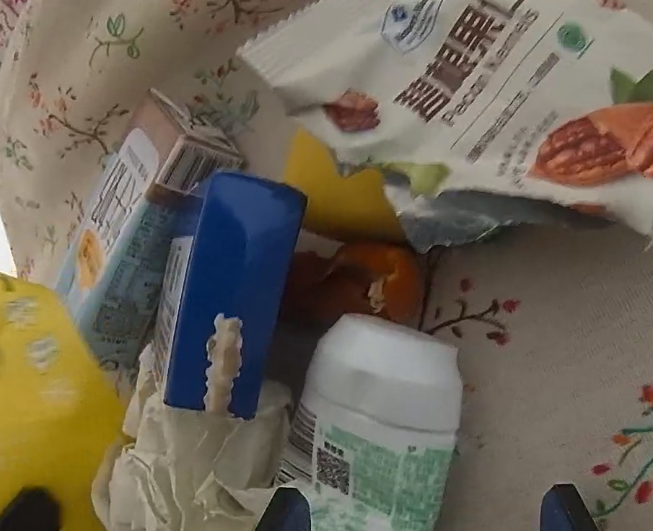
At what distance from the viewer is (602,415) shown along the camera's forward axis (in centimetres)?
9.6

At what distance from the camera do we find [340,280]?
0.149 m

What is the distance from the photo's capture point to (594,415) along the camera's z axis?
0.320 ft

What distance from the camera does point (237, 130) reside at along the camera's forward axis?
221mm

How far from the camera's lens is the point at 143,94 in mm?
223

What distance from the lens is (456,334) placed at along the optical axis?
131 mm

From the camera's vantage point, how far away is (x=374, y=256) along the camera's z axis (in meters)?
0.143
